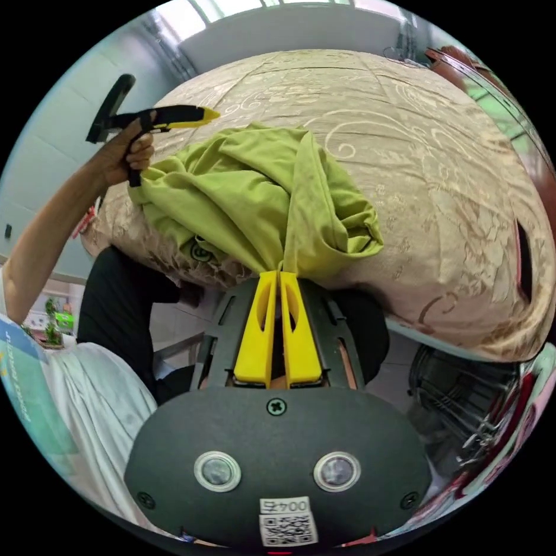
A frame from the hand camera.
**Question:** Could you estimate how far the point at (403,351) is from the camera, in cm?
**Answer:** 67.9 centimeters

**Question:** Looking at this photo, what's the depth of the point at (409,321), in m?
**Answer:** 0.237 meters

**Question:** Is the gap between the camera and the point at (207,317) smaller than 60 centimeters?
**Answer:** no

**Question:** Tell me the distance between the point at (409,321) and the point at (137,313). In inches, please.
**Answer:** 26.8 inches

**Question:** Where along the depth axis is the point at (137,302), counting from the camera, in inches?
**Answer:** 16.0 inches

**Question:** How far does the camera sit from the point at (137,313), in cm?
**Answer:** 38.9 centimeters

